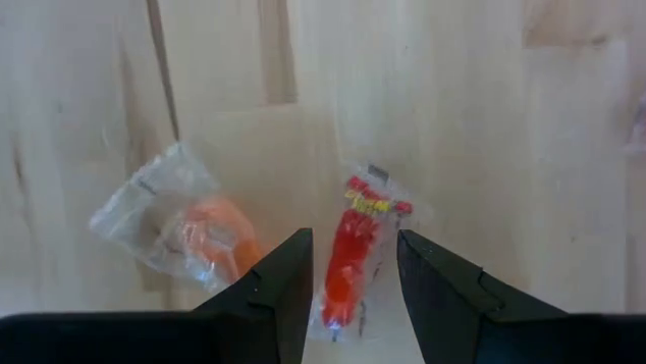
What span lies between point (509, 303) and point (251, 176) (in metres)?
0.089

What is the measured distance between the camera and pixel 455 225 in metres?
0.129

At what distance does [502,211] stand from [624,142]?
0.186ft

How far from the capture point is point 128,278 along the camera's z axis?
0.122 metres

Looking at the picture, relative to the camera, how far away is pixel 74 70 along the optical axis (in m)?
0.112

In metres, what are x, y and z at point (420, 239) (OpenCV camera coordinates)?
(0.029, 0.017, 0.097)

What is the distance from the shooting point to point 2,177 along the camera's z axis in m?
0.115

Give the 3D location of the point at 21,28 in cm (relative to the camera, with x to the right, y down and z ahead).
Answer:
(-9.9, -5.1, 11.0)

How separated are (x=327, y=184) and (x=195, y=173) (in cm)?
4.8

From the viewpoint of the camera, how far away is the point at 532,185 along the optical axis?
13.0 centimetres

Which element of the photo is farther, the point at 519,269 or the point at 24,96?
the point at 519,269

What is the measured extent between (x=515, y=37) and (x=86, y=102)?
0.512 feet

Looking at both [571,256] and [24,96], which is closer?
[24,96]

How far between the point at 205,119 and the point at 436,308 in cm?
9.5

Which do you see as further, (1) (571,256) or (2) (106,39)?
(1) (571,256)

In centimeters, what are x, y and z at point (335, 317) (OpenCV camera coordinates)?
(0.5, 4.8, 11.7)

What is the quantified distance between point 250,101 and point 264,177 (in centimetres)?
2.8

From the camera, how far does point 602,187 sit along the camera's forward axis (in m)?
0.132

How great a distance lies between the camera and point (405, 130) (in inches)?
4.85

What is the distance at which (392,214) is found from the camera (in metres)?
0.118

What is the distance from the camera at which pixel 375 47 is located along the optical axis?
0.119 metres
